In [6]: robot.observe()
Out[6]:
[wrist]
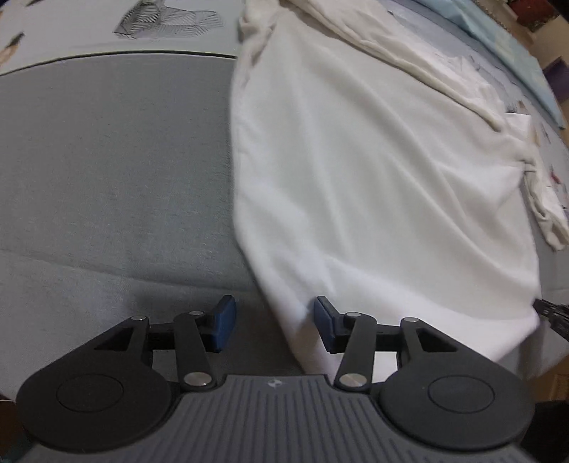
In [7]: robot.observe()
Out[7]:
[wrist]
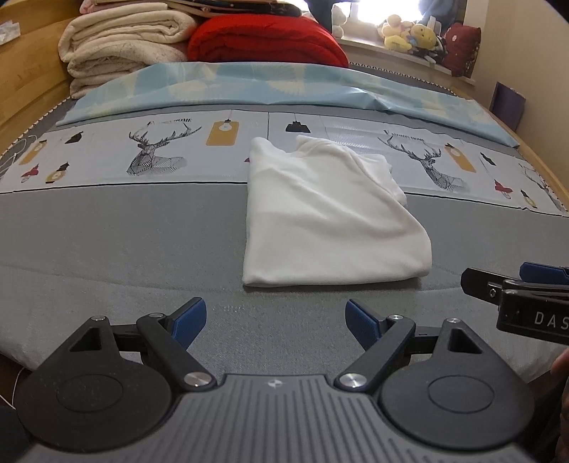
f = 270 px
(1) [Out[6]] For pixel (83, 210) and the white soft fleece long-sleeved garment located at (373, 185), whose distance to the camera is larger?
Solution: white soft fleece long-sleeved garment located at (373, 185)
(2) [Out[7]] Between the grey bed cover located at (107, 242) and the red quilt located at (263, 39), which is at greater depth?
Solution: red quilt
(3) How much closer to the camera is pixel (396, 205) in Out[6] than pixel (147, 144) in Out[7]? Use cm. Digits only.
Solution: 32.6
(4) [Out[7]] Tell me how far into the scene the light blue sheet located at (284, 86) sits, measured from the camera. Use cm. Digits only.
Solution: 77.0
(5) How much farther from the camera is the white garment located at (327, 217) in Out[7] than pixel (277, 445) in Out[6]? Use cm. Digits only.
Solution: 31.4
